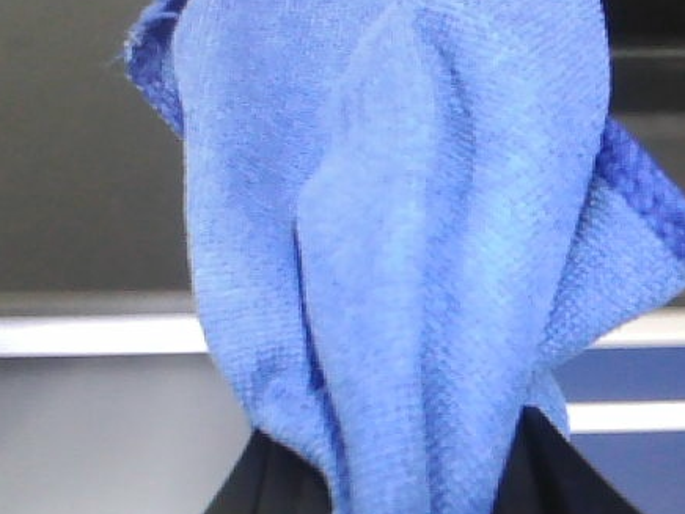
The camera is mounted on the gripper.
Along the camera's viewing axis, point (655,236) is 11.2 cm out.
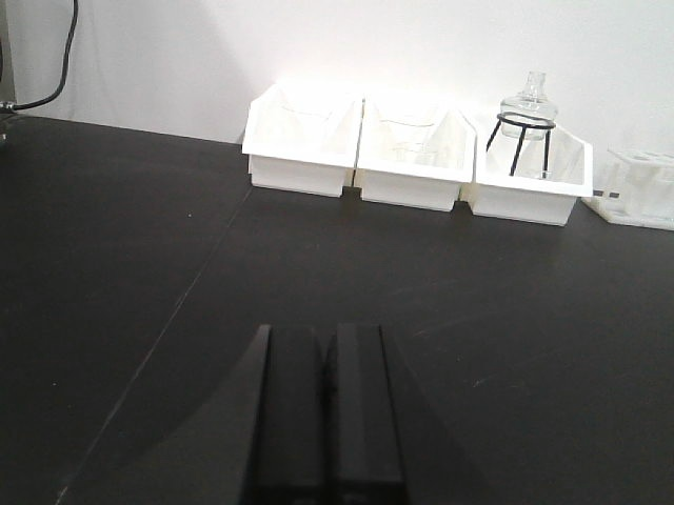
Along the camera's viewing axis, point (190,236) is 58.5 cm out.
